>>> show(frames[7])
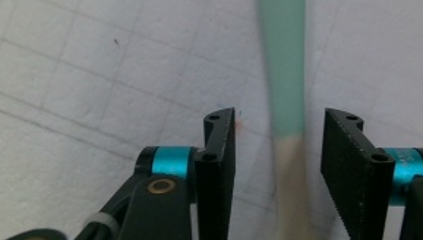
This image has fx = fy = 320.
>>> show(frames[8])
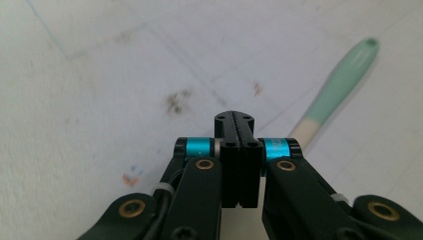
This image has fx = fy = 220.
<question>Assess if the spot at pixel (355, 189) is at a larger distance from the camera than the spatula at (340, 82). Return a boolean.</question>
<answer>false</answer>
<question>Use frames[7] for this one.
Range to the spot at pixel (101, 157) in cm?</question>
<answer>12.6 cm</answer>
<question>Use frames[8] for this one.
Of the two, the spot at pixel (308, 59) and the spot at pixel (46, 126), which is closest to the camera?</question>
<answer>the spot at pixel (46, 126)</answer>
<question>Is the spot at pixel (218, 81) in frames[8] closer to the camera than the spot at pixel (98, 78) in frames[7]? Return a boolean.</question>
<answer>false</answer>
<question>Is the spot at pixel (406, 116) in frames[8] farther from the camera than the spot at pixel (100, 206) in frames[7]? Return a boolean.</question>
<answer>true</answer>
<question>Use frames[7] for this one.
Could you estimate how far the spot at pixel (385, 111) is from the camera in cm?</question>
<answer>11.1 cm</answer>
